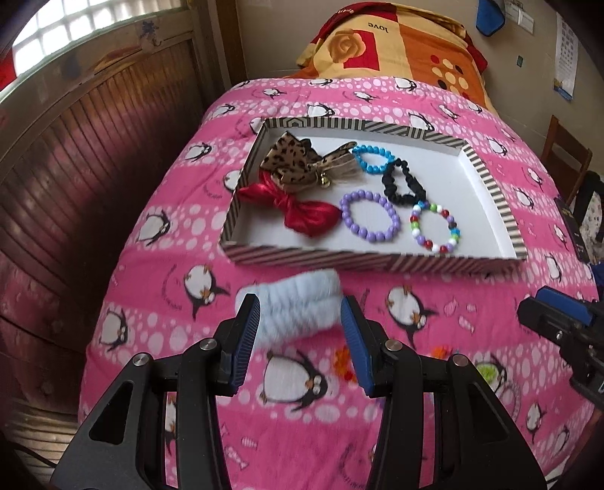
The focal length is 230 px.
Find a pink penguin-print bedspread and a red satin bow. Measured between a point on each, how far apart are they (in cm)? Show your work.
Pink penguin-print bedspread: at (298, 426), depth ≈ 14.1 cm
Red satin bow: at (311, 218), depth ≈ 22.6 cm
Difference in the image plane ≈ 16.6 cm
Depth difference = 22.6 - 14.1 = 8.5 cm
Total distance = √(difference in the image plane² + depth difference²) = √(16.6² + 8.5²) = 18.6 cm
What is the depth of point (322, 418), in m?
0.14
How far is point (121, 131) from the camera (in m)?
0.30
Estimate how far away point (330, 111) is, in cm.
37.3
